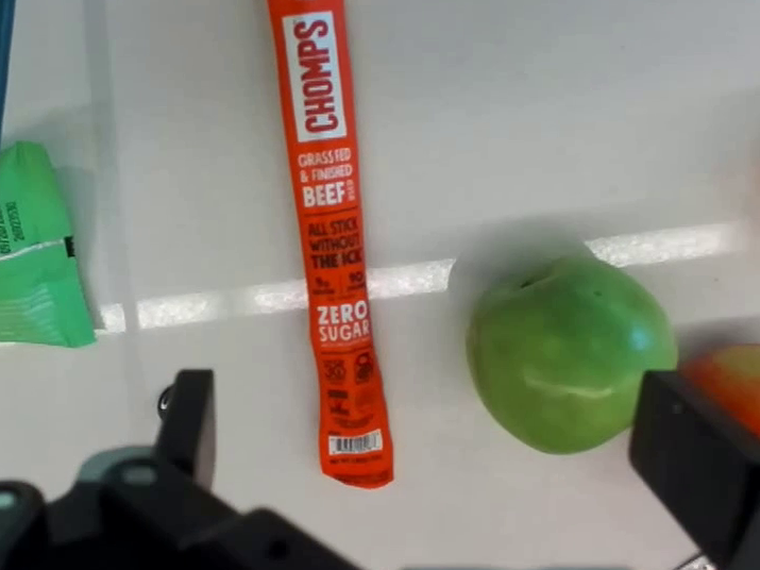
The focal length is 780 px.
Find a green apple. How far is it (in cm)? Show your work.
Pixel: (569, 332)
Edge pixels: (478, 394), (664, 315)
Span in pixels = √((664 − 478)² + (394 − 315)²) = 202 px
Real span ≈ 6.9 cm
Depth = focal length × real span / span in pixels = 780 × 6.9 / 202 = 26.6 cm
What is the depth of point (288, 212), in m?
0.32
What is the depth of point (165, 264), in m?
0.33
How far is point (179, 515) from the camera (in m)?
0.11
